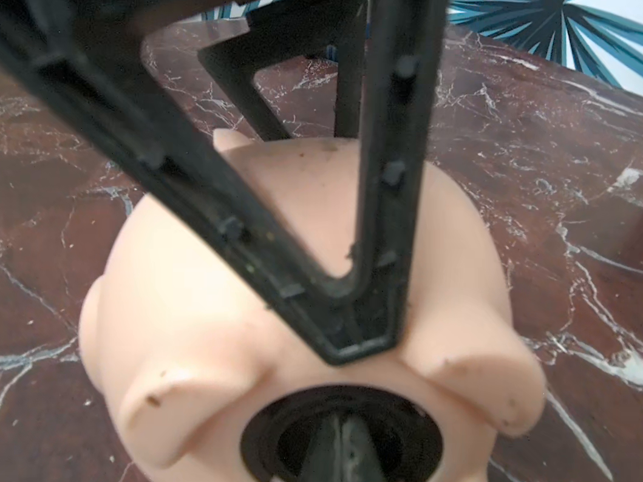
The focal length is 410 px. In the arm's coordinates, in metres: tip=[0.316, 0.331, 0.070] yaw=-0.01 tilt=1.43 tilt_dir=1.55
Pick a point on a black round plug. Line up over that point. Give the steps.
Black round plug: pixel (263, 450)
Where the gripper would land: (340, 433)
Gap right in the picture ≈ -0.017 m
Gap up in the picture ≈ -0.007 m
Picture right, in the arm's axes = (cos(yaw), sin(yaw)) = (cos(-0.01), sin(-0.01)) = (1.000, -0.010)
Picture up, in the arm's axes = (-sin(yaw), cos(yaw)) = (0.010, 1.000)
Move = gap right · picture right + gap up · picture up = -0.017 · (1.000, -0.010) + (-0.007) · (0.010, 1.000) = (-0.017, -0.007) m
Goal = tip + move = (0.316, 0.331) + (-0.017, -0.007) = (0.299, 0.324) m
Length of the move = √((-0.017)² + (-0.007)²) = 0.018 m
Lined up before moving (within 0.02 m)? 0.018 < 0.02, so yes
